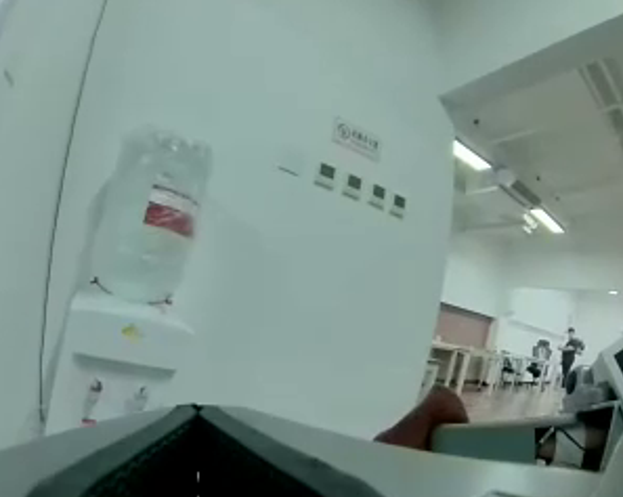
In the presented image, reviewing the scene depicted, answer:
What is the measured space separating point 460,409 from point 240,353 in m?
0.90

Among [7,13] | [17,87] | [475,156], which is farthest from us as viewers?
[475,156]

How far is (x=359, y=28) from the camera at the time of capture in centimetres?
140.2

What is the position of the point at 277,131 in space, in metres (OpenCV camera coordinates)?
(-0.105, -0.425, 1.124)

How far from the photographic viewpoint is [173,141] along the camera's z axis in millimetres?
679

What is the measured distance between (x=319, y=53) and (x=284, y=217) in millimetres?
730

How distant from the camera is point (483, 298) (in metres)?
5.30

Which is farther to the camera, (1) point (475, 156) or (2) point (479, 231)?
(2) point (479, 231)

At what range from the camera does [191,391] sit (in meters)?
0.93

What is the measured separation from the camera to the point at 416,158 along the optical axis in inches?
60.03

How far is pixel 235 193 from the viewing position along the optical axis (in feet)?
3.37

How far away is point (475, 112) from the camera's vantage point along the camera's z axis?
5.658ft

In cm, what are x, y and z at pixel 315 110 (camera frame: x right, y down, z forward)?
(3.6, -53.7, 122.1)

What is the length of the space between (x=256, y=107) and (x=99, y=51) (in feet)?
1.90

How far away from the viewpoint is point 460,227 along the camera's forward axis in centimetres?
483.1

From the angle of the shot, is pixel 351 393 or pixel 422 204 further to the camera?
pixel 422 204

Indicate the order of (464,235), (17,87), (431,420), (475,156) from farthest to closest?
(464,235), (475,156), (17,87), (431,420)

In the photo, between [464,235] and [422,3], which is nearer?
[422,3]

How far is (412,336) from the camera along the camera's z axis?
58.39 inches

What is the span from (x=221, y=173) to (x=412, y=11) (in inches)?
62.02

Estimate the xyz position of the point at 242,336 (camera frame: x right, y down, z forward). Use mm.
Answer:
(-221, 298, 1028)

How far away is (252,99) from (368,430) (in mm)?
1441

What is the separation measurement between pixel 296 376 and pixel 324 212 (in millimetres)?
614
